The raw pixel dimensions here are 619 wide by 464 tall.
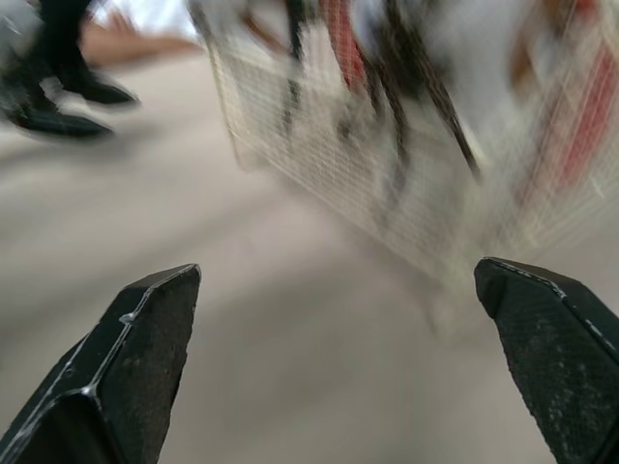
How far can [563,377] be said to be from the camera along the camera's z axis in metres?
0.068

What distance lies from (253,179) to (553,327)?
0.282 m

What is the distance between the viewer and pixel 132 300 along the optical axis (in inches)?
2.76

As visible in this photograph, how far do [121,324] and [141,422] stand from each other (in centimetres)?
1.8

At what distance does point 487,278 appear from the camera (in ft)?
0.307

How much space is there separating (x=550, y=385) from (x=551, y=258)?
0.556ft

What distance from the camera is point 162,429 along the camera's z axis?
7.4cm

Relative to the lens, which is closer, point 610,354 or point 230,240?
point 610,354

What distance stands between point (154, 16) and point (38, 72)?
2.134ft

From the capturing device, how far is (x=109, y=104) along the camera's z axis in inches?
16.12

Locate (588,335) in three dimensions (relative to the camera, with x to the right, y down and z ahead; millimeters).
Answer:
(47, 17, 62)

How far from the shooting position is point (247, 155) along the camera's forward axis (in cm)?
36.3

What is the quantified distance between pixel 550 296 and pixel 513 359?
21 millimetres

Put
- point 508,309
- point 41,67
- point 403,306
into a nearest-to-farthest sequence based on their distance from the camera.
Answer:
point 508,309, point 403,306, point 41,67

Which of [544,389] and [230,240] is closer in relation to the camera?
[544,389]

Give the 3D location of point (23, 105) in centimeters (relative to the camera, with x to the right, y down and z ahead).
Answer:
(-25.9, -11.9, 34.2)

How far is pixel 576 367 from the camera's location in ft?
0.211

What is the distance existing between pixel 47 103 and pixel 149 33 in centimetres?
57.3

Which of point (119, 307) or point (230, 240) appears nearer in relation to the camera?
point (119, 307)

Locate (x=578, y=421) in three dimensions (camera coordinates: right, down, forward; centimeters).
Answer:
(4.7, 3.2, 6.4)

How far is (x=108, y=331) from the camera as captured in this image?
0.207ft

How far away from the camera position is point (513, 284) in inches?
3.30

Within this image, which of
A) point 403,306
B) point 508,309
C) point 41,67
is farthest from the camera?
point 41,67
